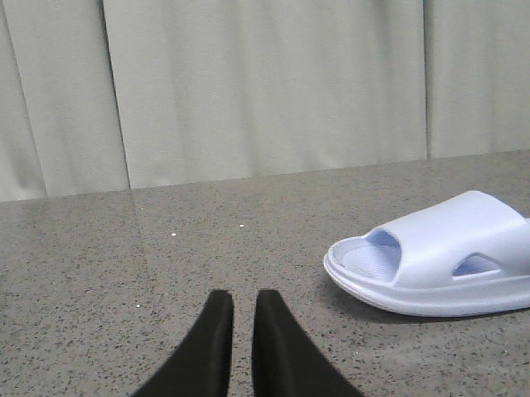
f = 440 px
Input: The slipper @ (451,259): left or right of the hand? Use a full sentence.
Output: The slipper @ (451,259) lies to the gripper's right.
Input: How far does the hand have to reach forward to get level with the slipper @ (451,259)? Roughly is fine. Use a full sentence.
Output: The forward distance from the fingertips along the gripper's axis to the slipper @ (451,259) is 6 in.
